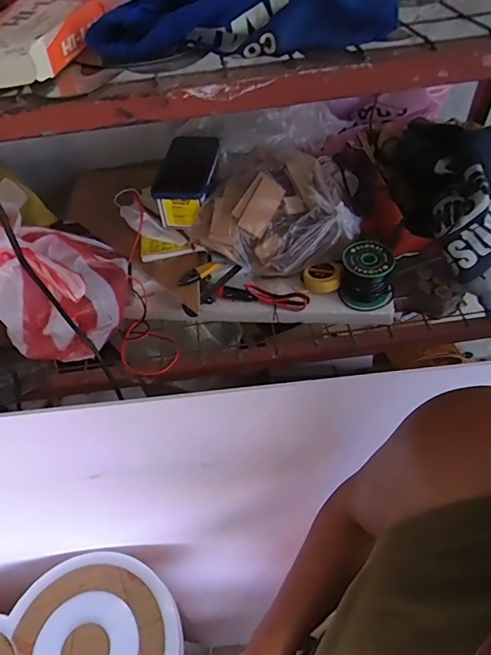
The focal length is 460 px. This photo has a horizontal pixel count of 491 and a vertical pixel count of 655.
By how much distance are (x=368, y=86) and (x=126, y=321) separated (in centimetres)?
48.7

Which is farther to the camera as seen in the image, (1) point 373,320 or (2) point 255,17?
(1) point 373,320

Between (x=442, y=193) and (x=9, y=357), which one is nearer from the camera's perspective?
(x=442, y=193)

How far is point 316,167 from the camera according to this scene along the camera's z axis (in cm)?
65.1

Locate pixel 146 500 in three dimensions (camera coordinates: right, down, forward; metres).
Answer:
(-0.149, 0.261, 0.689)

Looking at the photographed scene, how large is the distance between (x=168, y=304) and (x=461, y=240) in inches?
16.55

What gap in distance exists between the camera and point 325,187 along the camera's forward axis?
65.4 cm

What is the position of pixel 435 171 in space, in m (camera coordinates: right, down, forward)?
(0.267, -0.219, 0.641)

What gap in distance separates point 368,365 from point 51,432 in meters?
0.44

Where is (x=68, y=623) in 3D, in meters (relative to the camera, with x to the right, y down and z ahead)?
(-0.276, 0.460, 0.712)

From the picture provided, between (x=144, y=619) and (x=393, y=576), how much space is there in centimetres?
56.7

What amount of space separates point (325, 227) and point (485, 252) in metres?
0.21

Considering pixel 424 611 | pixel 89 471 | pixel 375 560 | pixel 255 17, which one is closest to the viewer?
pixel 424 611

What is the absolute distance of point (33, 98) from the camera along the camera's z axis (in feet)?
1.18

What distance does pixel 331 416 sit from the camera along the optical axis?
1.858ft

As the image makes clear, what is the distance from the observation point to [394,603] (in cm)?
27.9

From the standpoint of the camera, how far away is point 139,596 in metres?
0.72

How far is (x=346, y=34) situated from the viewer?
1.212ft

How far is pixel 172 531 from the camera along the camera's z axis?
0.76m

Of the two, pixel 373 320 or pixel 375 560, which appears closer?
pixel 375 560

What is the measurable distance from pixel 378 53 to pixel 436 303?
0.39 m

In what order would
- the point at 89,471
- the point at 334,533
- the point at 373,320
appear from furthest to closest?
1. the point at 373,320
2. the point at 89,471
3. the point at 334,533

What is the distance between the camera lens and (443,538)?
0.26m
